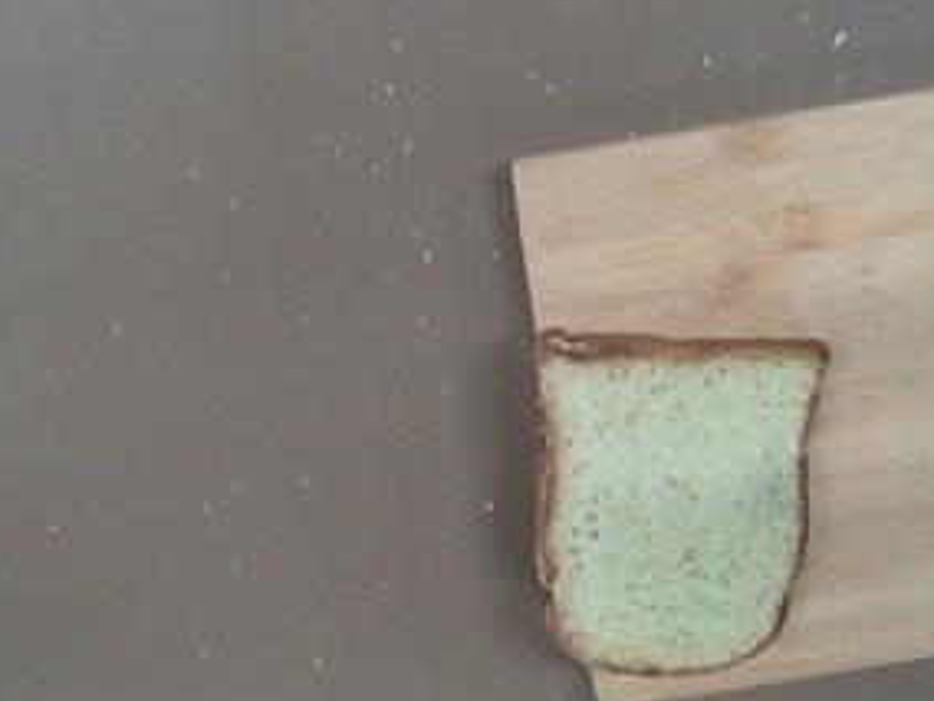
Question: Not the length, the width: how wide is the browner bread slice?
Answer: ~10.7 centimeters.

